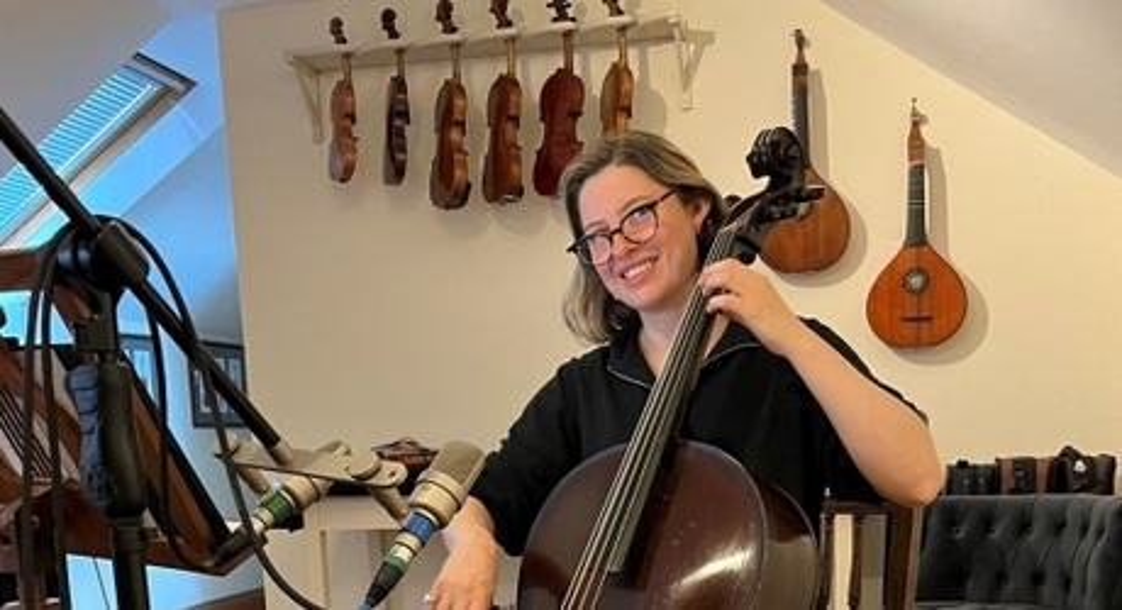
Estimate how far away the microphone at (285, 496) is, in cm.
92.9
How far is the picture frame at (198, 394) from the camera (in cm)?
457.4
